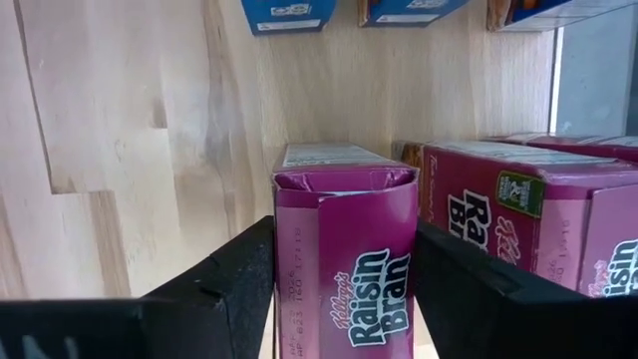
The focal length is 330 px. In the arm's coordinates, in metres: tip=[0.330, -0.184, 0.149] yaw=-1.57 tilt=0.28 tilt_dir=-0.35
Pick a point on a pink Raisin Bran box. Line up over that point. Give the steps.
Pink Raisin Bran box: pixel (343, 260)
Spot straight below the gripper: (348, 233)
Offset right in the image ≈ -0.005 m
Offset up in the image ≈ -0.002 m
Image right, in the arm's axes = (cos(yaw), sin(yaw)) = (cos(-1.57), sin(-1.57)) = (0.001, -1.000)
Image up, in the arm's axes = (-sin(yaw), cos(yaw)) = (1.000, 0.001)
Move = offset right × image right + offset up × image up = -0.005 × (0.001, -1.000) + (-0.002) × (1.000, 0.001) = (-0.002, 0.005) m
Target = tip + move = (0.330, -0.184) + (-0.002, 0.005) = (0.328, -0.179) m
Distance to move = √((-0.002)² + 0.005²) = 0.005 m
Lined up already (within 0.02 m)? 0.005 < 0.02, so yes
